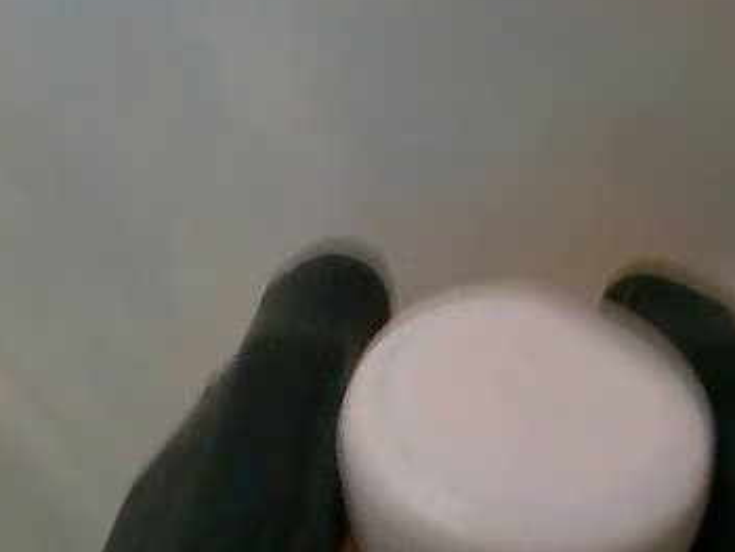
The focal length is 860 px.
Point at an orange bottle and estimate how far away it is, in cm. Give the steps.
Position in the image: (517, 504)
Endpoints: (350, 519), (701, 524)
Apparent span = sqrt((701 - 350)**2 + (524 - 519)**2) = 351 px
Physical span ~ 2.5 cm
Distance from the camera = focal length * physical span / apparent span = 860 * 2.5 / 351 = 6.1 cm
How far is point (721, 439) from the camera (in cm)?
6.4
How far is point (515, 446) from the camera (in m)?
0.06
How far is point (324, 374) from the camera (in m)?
0.07
